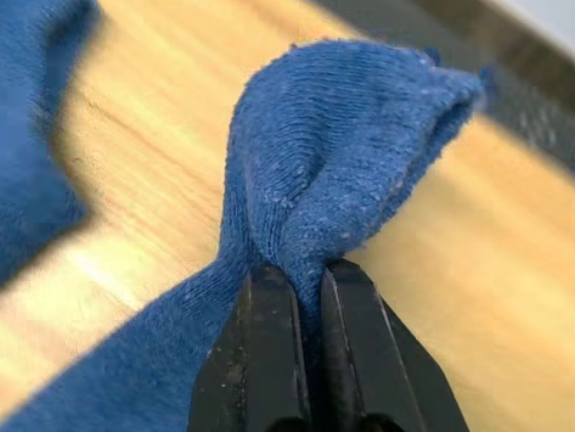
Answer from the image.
[request] distance from camera to the spot at pixel (449,136)? No need to be exact.
[reply] roughly 10 cm
[request] Say the depth of the spot at pixel (546,337). No need to be exact.
[reply] roughly 14 cm
[request] Is it more than 10 cm from the camera to the spot at pixel (495,337)? Reply YES or NO.
[reply] YES
